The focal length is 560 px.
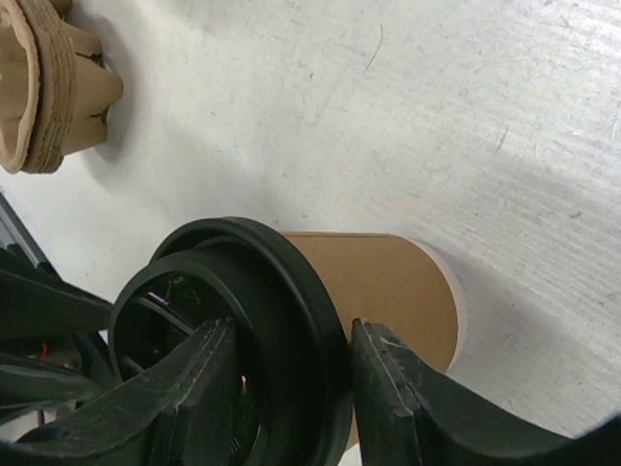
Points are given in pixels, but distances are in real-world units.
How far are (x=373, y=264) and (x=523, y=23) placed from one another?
0.096m

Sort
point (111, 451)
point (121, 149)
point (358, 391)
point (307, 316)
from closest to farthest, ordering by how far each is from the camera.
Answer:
point (111, 451) < point (358, 391) < point (307, 316) < point (121, 149)

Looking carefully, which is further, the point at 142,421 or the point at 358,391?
the point at 358,391

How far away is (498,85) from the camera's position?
19.7 cm

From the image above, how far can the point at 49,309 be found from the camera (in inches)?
9.46

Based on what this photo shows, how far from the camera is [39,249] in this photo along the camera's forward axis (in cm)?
55.9

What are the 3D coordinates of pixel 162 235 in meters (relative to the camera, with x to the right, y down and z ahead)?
(-0.098, 0.002, 0.369)

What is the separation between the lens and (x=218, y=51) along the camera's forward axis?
308 mm

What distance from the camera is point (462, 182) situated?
0.210 meters

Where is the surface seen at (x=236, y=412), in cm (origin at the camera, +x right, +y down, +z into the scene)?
(-1.9, 4.5, 14.0)

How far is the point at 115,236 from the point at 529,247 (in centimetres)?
31.8

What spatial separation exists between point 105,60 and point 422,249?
0.299 metres

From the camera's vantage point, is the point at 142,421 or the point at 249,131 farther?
the point at 249,131

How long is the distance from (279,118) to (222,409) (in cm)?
18.3

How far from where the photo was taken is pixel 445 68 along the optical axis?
21.0 centimetres

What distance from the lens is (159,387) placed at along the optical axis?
0.318 ft

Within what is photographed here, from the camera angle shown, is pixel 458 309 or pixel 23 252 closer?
pixel 458 309

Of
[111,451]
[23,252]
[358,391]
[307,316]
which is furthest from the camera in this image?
[23,252]

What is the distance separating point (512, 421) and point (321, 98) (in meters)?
0.199

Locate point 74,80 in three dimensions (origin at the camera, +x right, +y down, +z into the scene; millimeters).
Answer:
(-147, -95, 346)

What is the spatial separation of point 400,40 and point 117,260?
287 mm

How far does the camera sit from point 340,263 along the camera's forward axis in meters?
0.164

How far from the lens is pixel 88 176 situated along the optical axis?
17.54 inches
